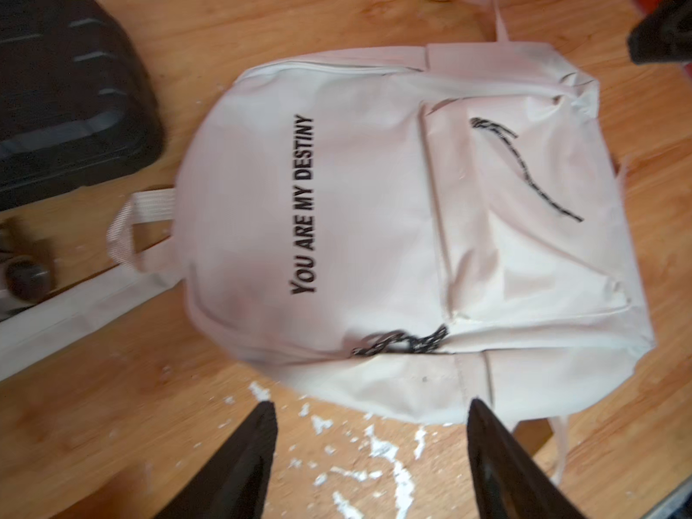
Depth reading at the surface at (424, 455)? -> 247 millimetres
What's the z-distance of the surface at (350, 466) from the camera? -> 245 millimetres
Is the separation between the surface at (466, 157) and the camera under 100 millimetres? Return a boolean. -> False
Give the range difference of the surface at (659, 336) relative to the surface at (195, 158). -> 36 millimetres
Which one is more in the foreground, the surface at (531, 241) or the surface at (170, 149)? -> The surface at (531, 241)
